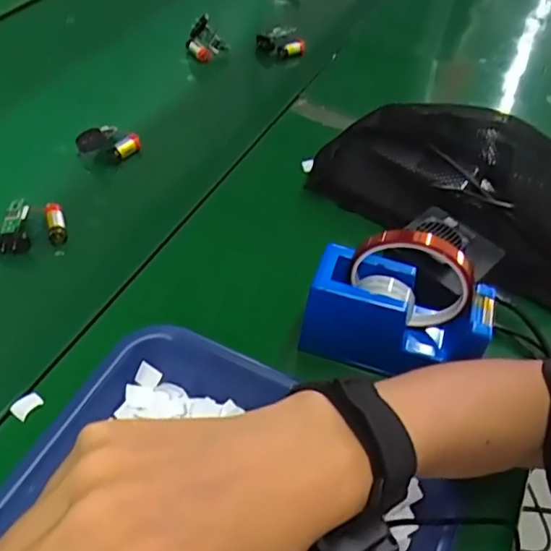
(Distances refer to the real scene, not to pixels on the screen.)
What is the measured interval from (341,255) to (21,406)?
255 mm

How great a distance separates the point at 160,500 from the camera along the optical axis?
0.573 feet

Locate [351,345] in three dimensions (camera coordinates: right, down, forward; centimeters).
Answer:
(5.7, 5.3, 43.6)

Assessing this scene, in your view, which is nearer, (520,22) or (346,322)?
(346,322)

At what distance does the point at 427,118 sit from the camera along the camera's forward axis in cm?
54.1

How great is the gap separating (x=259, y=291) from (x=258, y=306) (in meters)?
0.019

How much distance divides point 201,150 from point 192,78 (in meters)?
0.107

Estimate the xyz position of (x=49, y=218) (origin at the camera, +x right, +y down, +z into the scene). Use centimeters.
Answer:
(-20.3, -5.2, 51.7)

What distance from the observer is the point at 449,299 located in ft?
1.526

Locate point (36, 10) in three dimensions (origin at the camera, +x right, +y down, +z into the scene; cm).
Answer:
(-31.1, -34.5, 74.8)

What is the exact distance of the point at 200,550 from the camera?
169 mm

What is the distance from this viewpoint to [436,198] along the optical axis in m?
0.515

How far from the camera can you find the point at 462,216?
502 mm

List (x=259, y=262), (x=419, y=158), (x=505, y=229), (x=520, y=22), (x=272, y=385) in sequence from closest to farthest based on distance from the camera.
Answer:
(x=272, y=385) < (x=505, y=229) < (x=419, y=158) < (x=259, y=262) < (x=520, y=22)

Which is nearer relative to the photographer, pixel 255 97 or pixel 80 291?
pixel 80 291

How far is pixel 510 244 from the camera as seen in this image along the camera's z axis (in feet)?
1.616

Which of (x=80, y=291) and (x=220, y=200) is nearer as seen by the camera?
(x=80, y=291)

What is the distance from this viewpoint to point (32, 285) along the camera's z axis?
0.526 metres

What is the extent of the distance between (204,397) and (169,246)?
29.2 centimetres

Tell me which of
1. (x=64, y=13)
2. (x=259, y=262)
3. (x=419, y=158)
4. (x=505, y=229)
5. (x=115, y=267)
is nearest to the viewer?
(x=505, y=229)

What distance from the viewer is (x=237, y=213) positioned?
658 mm

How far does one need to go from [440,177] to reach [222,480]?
42.4 cm

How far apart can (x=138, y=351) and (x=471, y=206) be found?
301 millimetres
